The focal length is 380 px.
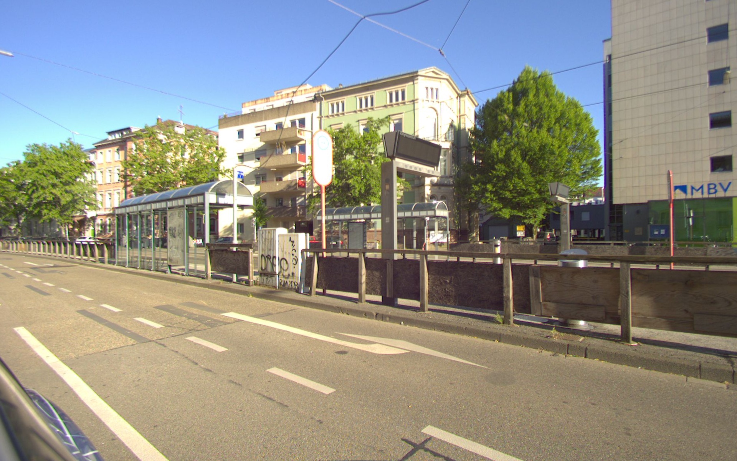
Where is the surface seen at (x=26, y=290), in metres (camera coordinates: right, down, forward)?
(-9.48, 1.68, 10.78)

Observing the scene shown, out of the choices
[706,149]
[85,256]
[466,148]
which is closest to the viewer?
[85,256]

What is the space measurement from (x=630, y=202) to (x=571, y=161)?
8.08 meters

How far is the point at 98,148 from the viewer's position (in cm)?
6013

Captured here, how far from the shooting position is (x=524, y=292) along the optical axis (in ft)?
17.8

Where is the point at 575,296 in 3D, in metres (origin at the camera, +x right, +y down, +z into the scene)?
(2.75, 0.84, 4.96)

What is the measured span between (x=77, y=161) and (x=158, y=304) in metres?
65.0

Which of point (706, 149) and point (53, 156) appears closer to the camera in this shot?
point (706, 149)

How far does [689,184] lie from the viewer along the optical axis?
99.5 ft

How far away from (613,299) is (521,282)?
1.12m

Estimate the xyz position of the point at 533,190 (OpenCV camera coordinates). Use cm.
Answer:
(1285, -285, 2886)

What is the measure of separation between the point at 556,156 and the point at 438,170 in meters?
25.7

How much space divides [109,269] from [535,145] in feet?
88.7

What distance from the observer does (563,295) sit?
5074mm

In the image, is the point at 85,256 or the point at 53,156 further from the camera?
the point at 53,156

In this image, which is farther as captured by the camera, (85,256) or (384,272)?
(85,256)

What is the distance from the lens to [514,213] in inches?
1196

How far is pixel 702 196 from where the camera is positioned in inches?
1177

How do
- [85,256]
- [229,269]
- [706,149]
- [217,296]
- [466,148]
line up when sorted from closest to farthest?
[217,296]
[229,269]
[85,256]
[706,149]
[466,148]

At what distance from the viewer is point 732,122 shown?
28.8 meters

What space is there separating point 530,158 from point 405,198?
38.1 ft

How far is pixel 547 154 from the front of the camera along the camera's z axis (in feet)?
90.6

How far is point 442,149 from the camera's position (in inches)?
332
